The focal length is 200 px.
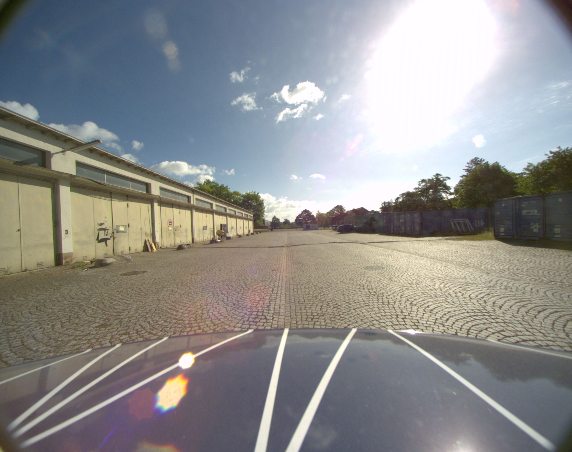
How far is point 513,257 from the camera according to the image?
26.1 ft

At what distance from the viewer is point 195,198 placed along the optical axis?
69.3 feet

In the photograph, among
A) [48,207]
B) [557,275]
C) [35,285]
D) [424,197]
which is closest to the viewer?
[557,275]

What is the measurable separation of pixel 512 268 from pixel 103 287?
41.1 ft

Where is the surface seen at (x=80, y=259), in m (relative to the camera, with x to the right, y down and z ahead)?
(-9.68, 1.48, 9.41)

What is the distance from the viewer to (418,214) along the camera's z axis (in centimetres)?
2081

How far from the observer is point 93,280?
6596 millimetres

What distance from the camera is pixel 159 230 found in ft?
50.1

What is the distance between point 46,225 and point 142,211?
5.52 m

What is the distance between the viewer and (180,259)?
10.7 m

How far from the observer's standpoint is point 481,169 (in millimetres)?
39509

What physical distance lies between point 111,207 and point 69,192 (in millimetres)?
2214

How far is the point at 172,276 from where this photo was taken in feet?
22.8

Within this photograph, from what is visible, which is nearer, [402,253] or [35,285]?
[35,285]

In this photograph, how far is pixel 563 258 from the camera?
7.15 m

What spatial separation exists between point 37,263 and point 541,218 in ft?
77.7

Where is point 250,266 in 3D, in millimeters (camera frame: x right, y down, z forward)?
(-1577, 1628, 8560)

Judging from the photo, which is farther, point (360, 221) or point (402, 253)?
point (360, 221)

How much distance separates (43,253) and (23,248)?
0.67 meters

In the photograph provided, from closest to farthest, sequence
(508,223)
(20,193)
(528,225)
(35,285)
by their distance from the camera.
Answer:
(35,285)
(20,193)
(528,225)
(508,223)

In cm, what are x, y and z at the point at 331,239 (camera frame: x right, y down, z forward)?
(485, 125, 2195)

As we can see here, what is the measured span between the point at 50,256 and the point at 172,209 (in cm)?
921
